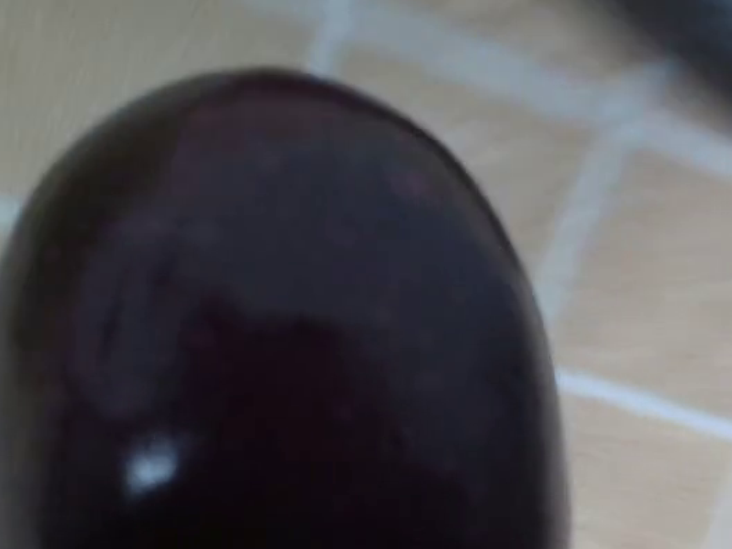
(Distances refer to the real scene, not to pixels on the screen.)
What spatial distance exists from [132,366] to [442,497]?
0.022 m

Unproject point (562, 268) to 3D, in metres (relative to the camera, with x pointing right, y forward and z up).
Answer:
(0.027, 0.180, 0.001)

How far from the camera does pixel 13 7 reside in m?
0.141

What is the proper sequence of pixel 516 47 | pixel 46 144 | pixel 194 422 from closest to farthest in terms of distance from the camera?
1. pixel 194 422
2. pixel 46 144
3. pixel 516 47

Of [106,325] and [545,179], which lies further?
[545,179]

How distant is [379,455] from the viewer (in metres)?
0.081

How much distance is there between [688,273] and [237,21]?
7.8cm

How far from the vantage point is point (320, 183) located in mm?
85

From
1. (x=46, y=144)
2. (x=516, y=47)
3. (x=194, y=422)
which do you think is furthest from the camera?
(x=516, y=47)

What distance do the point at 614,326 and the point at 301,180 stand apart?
0.110 metres

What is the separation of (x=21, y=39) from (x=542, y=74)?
0.068m

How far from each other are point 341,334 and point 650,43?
0.096 meters

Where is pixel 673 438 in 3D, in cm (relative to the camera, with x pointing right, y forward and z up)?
(4.6, 19.6, -2.5)

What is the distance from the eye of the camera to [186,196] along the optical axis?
0.275 feet

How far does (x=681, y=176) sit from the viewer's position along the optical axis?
183 millimetres

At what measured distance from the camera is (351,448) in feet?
0.264

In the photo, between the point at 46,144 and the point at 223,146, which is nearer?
the point at 223,146

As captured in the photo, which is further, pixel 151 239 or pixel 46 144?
pixel 46 144

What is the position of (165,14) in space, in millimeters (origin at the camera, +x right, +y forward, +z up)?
(-24, 148, 31)

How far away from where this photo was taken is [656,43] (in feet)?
0.534

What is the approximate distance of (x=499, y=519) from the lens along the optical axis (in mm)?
87

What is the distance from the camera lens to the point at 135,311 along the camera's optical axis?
0.266 feet
